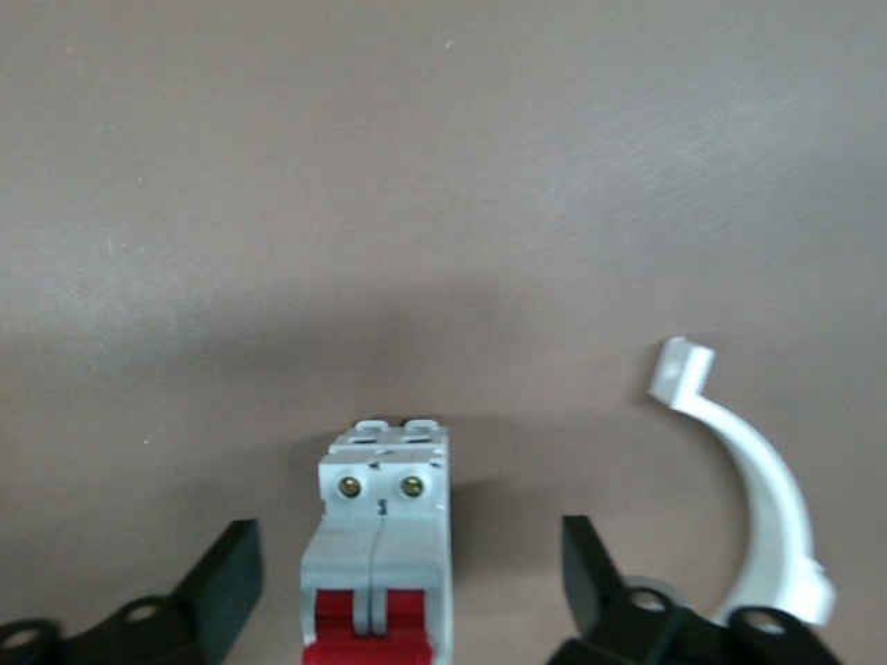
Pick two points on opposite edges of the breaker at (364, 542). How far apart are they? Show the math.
Real size ~ 3.6 cm
Endpoints: (311, 542), (449, 542)
Apparent size = 449 - 311 = 138 px
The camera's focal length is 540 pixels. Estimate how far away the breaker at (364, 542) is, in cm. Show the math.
Depth = focal length * real size / apparent size = 540 * 3.6 / 138 = 14.1 cm
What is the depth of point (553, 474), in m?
0.191
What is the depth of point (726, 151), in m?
0.174
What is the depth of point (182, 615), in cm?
11.1
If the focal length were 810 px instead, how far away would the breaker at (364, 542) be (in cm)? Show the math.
Depth = focal length * real size / apparent size = 810 * 3.6 / 138 = 21.1 cm
